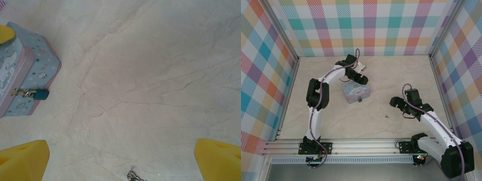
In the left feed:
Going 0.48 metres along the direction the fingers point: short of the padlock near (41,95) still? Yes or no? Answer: no
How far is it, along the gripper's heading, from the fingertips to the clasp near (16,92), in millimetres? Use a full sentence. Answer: In the gripper's forward direction, the gap from the tips to the clasp near (16,92) measures 186 millimetres.
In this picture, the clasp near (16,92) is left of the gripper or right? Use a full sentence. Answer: Relative to my fingers, the clasp near (16,92) is on my left.
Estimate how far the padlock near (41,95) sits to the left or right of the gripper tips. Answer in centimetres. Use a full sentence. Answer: The side offset from the fingertips to the padlock near (41,95) works out to 17.0 centimetres left.
